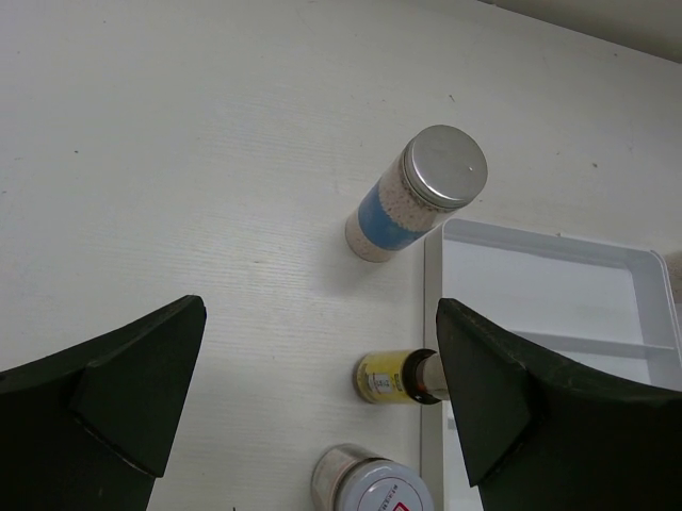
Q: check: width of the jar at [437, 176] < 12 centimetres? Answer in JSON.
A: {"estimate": true}
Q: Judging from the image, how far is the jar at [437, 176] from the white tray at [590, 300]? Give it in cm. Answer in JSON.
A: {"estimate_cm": 29.7}
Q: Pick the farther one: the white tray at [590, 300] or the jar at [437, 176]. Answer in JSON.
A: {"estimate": "white tray"}
